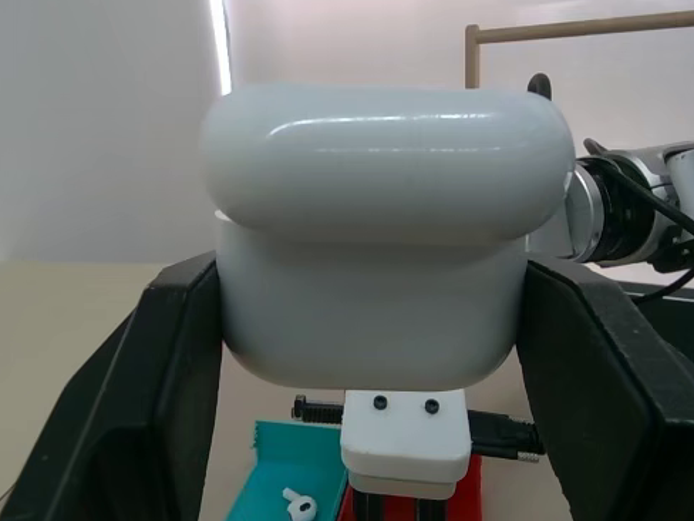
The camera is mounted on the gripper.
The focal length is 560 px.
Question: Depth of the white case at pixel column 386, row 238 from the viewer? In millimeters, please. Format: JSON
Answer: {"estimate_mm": 79}

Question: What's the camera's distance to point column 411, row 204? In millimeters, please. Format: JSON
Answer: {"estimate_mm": 74}

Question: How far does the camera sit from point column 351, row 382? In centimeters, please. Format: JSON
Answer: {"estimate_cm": 9.4}

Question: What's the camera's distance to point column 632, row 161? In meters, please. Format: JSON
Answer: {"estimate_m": 0.311}

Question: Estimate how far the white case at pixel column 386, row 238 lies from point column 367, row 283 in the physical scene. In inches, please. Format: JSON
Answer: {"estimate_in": 0.4}

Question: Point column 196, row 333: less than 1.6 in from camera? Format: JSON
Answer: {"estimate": false}

